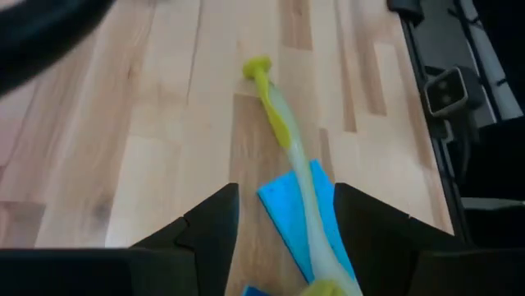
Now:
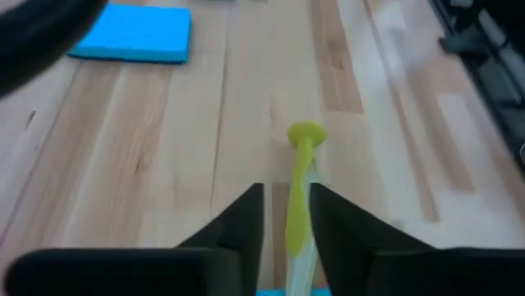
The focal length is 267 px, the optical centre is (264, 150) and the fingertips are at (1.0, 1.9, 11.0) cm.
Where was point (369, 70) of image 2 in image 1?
[322, 17]
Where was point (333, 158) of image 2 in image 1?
[284, 81]
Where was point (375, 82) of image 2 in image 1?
[326, 27]
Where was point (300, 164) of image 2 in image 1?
[261, 85]
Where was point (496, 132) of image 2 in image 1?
[414, 77]
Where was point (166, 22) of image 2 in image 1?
out of view
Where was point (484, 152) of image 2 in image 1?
[401, 90]
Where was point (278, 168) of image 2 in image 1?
[240, 84]
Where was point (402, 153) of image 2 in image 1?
[337, 83]
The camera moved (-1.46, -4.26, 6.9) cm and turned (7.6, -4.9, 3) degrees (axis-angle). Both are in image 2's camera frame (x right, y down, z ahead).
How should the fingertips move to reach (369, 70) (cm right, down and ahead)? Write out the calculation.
Match in image 1: (322, 17)
Lens distortion: small
Without the rotation = (322, 17) rotated by (-7.6, 4.9, -3) degrees = (337, 53)
Disparity in x = 337 - 369 = -32 px
Pixels from centre = 337 - 264 = 73 px
Depth = (focal length * move right - pixels from centre * move ahead) / disparity = (267 * (-1.46) - 73 * 6.9) / (-32) = (-389.82 - 503.7) / (-32) = -893.52 / (-32) = 27.9 cm
Right of the camera = (x - centre x) * depth / focal length = (369 - 264) * 27.9 / 267 = 11.0 cm
Down from the camera = (y - centre y) * depth / focal length = (70 - 150) * 27.9 / 267 = -8.4 cm
Offset = (right, down, depth) - fingertips = (11.0, -8.4, 27.9) - (1.0, 1.9, 11.0) = (10.0, -10.3, 16.9) cm
Between the fingers? no
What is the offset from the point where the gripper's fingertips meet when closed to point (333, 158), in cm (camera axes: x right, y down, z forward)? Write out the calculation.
Match in image 1: (284, 81)
Lens distortion: small
Without the rotation = (284, 81) rotated by (-7.6, 4.9, -3) degrees = (304, 116)
Disparity in y = 116 - 158 = -42 px
Pixels from centre = 116 - 150 = -34 px
Depth = (focal length * move down - pixels from centre * move ahead) / disparity = (267 * (-4.26) - (-34) * 6.9) / (-42) = (-1137.42 - (-234.6)) / (-42) = -902.82 / (-42) = 21.5 cm
Right of the camera = (x - centre x) * depth / focal length = (333 - 264) * 21.5 / 267 = 5.6 cm
Down from the camera = (y - centre y) * depth / focal length = (158 - 150) * 21.5 / 267 = 0.6 cm
Offset = (right, down, depth) - fingertips = (5.6, 0.6, 21.5) - (1.0, 1.9, 11.0) = (4.6, -1.3, 10.5) cm
Between the fingers? no
